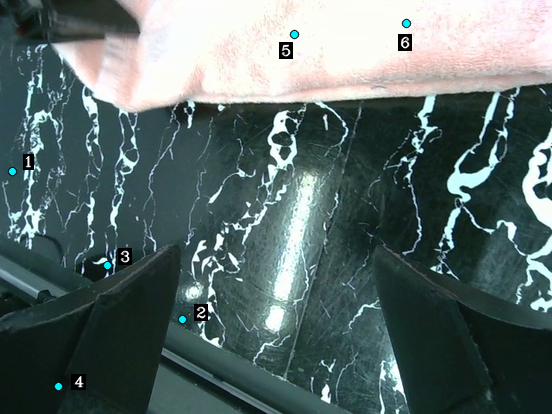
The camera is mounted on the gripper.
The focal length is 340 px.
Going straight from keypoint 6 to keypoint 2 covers 11 inches.
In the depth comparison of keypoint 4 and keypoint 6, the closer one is keypoint 4.
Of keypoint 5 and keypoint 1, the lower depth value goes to keypoint 5.
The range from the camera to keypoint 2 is 12 inches.
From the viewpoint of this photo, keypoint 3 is 13 inches away.
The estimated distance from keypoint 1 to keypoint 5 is 15 inches.
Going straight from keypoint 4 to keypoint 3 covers 12 inches.
